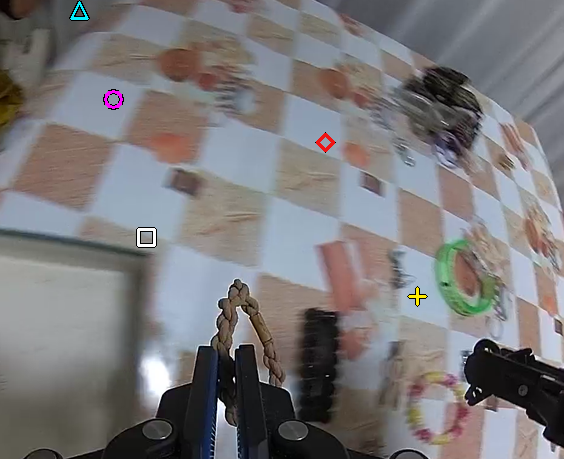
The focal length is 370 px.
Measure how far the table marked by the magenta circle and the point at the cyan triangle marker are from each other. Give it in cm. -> The direct distance between the table marked by the magenta circle and the point at the cyan triangle marker works out to 60.5cm.
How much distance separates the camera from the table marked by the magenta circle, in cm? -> The camera is separated from the table marked by the magenta circle by 28.0cm.
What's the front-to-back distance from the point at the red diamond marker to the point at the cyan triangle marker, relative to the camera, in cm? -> The point at the cyan triangle marker sits deeper in the scene than the point at the red diamond marker, by 28.3cm.
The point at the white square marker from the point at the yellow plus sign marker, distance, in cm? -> Measured in 3D, the distance from the point at the white square marker to the point at the yellow plus sign marker is 23.8cm.
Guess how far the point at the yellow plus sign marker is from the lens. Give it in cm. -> The estimated depth of the point at the yellow plus sign marker from the camera is 32.4cm.
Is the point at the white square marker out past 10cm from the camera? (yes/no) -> yes
